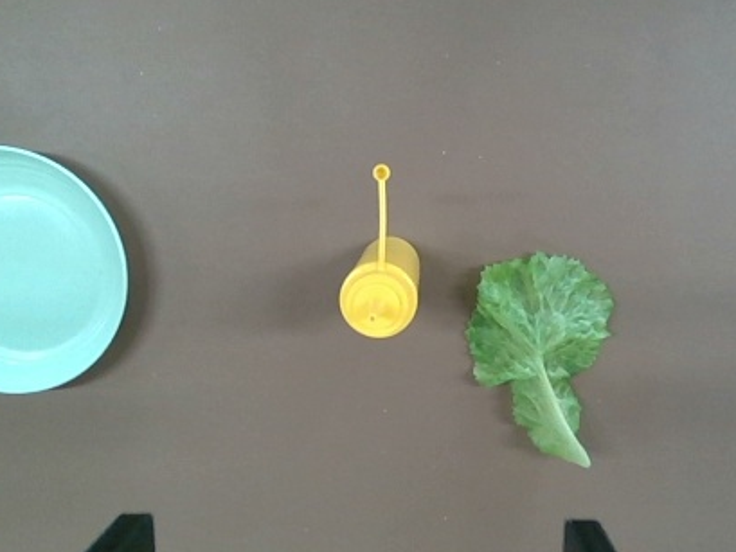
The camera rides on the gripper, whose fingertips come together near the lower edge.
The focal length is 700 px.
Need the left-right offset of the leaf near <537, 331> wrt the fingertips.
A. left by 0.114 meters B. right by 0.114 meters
B. right by 0.114 meters
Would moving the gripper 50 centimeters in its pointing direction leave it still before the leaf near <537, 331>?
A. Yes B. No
B. No
